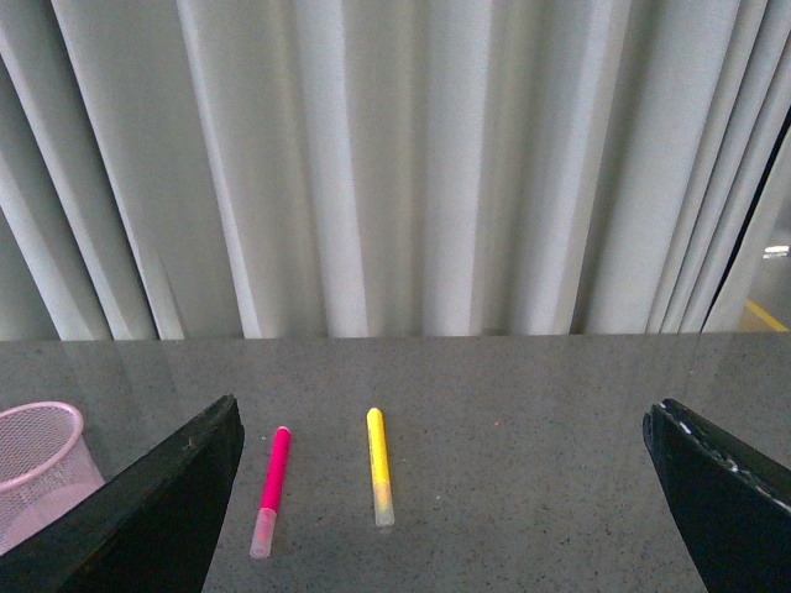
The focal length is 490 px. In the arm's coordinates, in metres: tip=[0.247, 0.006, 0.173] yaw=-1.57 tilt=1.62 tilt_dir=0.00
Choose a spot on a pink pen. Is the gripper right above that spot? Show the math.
Pink pen: at (276, 475)
Going straight down, the gripper lands: below the picture
Offset right in the picture ≈ -0.125 m
Offset up in the picture ≈ 0.245 m
Picture right, in the arm's axes = (cos(yaw), sin(yaw)) = (cos(-1.57), sin(-1.57)) = (0.001, -1.000)
Picture up, in the arm's axes = (-sin(yaw), cos(yaw)) = (1.000, 0.001)
Move = offset right * picture right + offset up * picture up = -0.125 * (0.001, -1.000) + 0.245 * (1.000, 0.001) = (0.245, 0.125) m
Goal = tip + move = (0.247, 0.006) + (0.245, 0.125) = (0.492, 0.131) m
Length of the move = sqrt(0.245^2 + 0.125^2) = 0.275 m
Lined up (within 0.02 m)? 0.275 >= 0.02, so no
